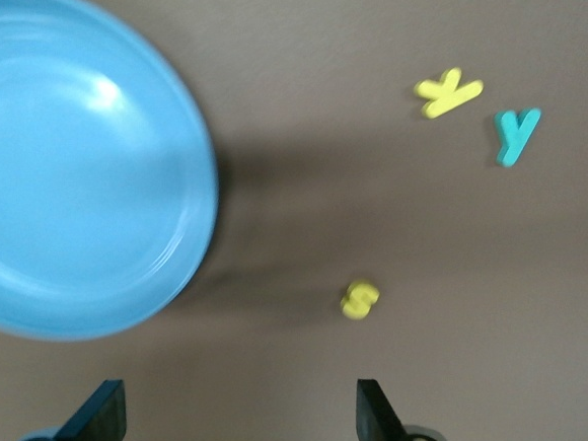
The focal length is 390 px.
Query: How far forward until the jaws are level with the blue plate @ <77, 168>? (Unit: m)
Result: 0.077m
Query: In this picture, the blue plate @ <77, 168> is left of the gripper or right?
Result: left
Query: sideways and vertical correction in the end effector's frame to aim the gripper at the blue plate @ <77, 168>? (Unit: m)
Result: 0.102m left, 0.098m up
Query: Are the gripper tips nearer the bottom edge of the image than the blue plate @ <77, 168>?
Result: yes
